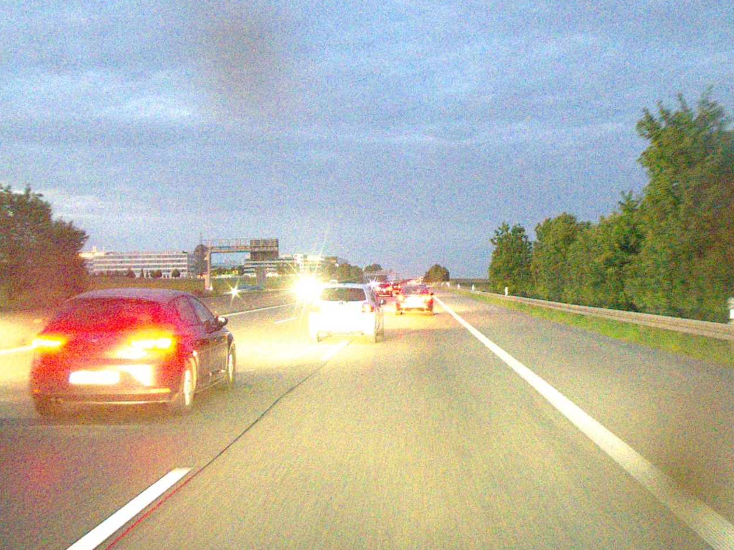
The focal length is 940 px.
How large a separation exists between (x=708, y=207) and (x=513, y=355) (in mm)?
13496

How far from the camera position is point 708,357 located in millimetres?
19350

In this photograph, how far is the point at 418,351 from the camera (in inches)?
872

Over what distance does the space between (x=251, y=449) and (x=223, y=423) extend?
174cm

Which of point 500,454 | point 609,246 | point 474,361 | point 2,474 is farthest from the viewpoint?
point 609,246

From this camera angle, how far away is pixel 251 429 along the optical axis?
10.2m

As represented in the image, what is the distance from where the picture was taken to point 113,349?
9.09 meters

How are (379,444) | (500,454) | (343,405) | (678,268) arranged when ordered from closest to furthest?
(500,454)
(379,444)
(343,405)
(678,268)

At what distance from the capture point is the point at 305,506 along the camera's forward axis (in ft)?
21.7

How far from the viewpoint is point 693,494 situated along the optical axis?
266 inches

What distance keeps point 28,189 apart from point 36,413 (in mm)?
76171

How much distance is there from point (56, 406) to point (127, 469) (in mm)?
1274

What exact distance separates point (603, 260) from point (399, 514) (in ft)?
125

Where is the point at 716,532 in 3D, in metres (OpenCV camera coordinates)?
(2.22, 1.56, 5.80)

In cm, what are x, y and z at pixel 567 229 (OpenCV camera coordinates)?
(1320, -283, 6112)

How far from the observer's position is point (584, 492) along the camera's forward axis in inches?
271

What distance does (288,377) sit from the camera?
15802mm

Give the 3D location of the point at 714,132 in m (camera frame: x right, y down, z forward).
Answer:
(11.87, -4.66, 31.40)

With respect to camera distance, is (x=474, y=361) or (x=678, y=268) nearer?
(x=474, y=361)

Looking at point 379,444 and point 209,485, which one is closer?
point 209,485

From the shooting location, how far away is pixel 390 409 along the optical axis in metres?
11.6

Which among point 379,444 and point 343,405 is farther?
point 343,405

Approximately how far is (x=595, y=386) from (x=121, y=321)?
7763 millimetres
